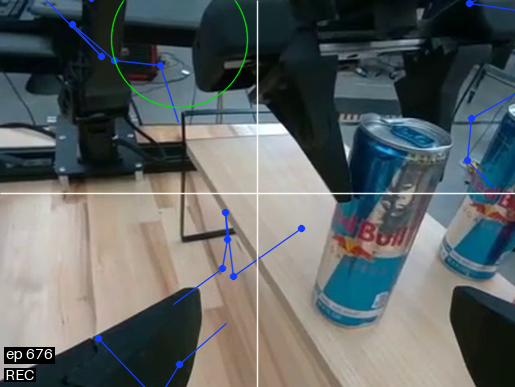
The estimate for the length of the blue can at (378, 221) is 13.8 cm.
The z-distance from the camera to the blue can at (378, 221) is 23.1 cm.
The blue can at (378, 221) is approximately 4.9 cm in width.
